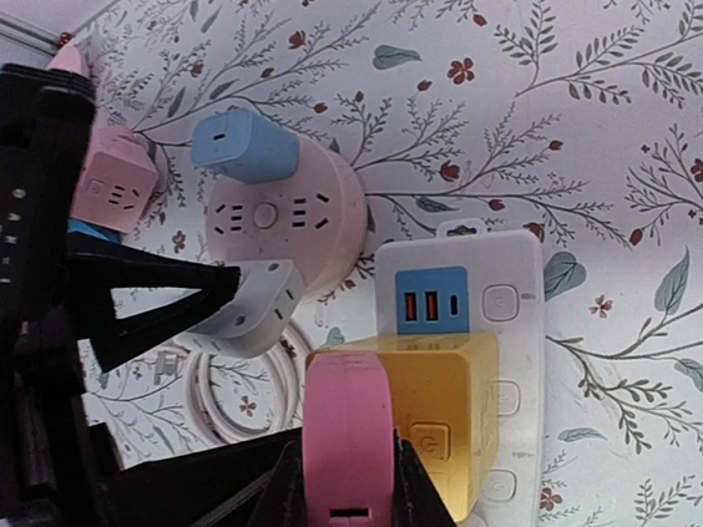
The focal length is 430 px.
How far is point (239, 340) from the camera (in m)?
0.180
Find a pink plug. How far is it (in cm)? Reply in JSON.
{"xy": [349, 449], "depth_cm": 7.1}
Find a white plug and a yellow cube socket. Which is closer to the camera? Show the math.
White plug: at (247, 325), depth ≈ 18.2 cm
Yellow cube socket: at (444, 375), depth ≈ 12.2 cm
Compare the depths: 12.2 < 18.2
Closer to the camera: yellow cube socket
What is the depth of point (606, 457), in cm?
16.3
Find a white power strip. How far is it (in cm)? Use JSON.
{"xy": [487, 274], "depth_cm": 17.6}
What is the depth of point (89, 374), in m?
0.367
